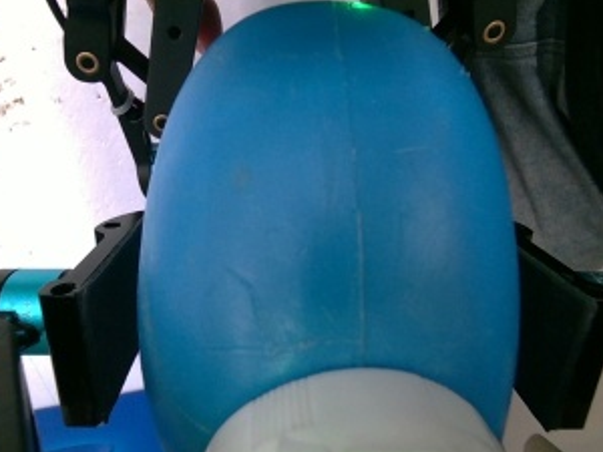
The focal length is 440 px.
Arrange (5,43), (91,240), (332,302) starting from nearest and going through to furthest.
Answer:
(332,302) < (5,43) < (91,240)

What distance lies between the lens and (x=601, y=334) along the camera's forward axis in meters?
0.076

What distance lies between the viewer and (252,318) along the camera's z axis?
0.188 feet

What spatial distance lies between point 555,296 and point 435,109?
4.3 cm

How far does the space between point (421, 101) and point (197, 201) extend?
35 mm

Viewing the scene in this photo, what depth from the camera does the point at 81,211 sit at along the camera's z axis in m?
0.250

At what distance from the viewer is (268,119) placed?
2.42 inches

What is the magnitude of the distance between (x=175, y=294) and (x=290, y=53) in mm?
39

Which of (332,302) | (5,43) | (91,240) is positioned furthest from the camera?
(91,240)

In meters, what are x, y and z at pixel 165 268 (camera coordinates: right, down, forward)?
(-0.020, 0.006, 0.062)

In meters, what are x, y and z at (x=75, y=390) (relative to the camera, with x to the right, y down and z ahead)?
(-0.039, 0.029, 0.072)

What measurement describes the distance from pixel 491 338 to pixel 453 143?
28 millimetres

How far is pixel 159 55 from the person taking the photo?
0.393 ft

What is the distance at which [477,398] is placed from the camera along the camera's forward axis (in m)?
0.063

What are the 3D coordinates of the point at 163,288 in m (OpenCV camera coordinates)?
(-0.020, 0.009, 0.062)

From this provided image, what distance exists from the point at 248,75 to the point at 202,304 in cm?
3.4

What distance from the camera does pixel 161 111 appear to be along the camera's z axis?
0.435 feet

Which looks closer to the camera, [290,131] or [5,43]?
[290,131]

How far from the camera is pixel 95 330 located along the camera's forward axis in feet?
0.239

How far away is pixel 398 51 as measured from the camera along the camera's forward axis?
6.7cm

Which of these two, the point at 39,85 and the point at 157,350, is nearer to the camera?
the point at 157,350

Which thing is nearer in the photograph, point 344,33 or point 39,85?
point 344,33

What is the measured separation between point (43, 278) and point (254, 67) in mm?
54
